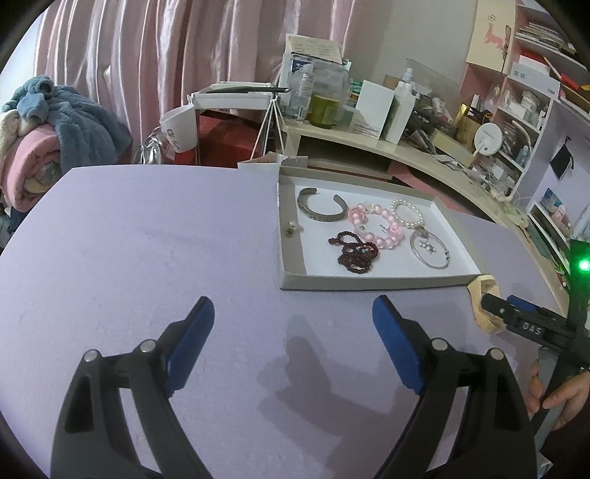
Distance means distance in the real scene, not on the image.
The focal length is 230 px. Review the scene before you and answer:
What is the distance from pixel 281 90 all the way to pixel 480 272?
595 mm

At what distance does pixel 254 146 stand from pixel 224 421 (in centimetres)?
62.1

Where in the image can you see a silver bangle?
(430, 252)

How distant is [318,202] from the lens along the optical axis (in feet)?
1.01

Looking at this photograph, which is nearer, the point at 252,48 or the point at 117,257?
the point at 117,257

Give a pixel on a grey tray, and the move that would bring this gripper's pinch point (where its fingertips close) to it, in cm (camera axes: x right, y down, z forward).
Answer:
[369, 284], offset (7.2, 0.6, 7.4)

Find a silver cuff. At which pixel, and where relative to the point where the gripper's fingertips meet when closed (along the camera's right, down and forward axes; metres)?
[321,216], offset (0.034, -0.066, 0.146)

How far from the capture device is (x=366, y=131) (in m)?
0.67

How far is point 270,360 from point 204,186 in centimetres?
24.3

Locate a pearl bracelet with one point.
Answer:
(406, 217)

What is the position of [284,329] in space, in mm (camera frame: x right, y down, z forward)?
(-8, 72, 176)

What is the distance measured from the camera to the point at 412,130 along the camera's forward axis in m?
0.79

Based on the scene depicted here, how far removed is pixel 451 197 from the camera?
62.8 centimetres

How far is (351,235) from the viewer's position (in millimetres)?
270

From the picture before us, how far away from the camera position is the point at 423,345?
0.225ft

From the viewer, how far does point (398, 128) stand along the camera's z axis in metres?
0.66

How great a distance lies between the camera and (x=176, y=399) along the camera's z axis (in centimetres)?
11.6

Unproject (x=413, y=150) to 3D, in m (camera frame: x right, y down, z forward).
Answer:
(0.446, -0.340, 0.718)

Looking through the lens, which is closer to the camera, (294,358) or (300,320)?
(294,358)

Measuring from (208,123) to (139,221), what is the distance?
0.50 meters
